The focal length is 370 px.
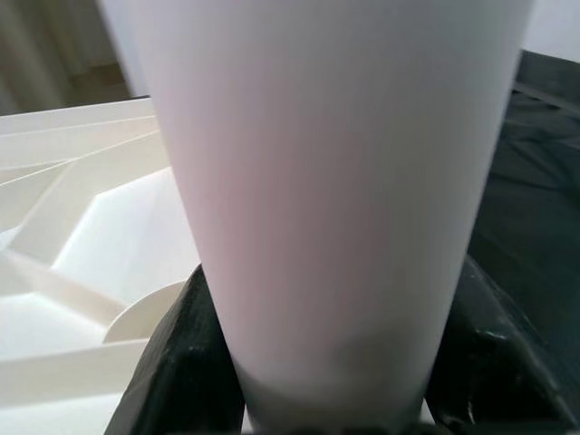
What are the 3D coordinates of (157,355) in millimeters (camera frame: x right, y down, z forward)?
(-21, 22, 57)

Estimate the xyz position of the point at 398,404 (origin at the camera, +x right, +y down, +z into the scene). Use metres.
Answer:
(0.018, 0.031, 0.059)

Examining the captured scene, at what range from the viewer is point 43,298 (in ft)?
0.60

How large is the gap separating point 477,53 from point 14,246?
252 millimetres

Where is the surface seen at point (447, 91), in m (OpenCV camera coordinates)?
(0.017, -0.013, 0.041)

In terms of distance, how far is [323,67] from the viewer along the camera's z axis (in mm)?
38

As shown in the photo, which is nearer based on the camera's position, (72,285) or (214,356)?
(214,356)

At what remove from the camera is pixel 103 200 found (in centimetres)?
25.1

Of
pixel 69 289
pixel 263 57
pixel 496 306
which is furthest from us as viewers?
pixel 69 289

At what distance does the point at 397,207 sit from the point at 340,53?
20 mm

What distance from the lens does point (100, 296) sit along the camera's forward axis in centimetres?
18.0

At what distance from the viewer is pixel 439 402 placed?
0.207 feet

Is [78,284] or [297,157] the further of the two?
[78,284]

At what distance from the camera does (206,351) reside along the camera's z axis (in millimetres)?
57

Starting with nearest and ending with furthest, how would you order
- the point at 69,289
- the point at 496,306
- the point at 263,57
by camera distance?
1. the point at 263,57
2. the point at 496,306
3. the point at 69,289

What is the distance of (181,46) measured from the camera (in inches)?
1.61

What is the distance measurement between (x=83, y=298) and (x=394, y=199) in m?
0.18

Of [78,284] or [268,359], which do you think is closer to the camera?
[268,359]

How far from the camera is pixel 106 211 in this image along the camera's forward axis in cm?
23.9

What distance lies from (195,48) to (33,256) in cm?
21.9

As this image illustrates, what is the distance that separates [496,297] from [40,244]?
0.24 m

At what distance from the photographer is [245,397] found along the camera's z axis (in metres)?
0.07
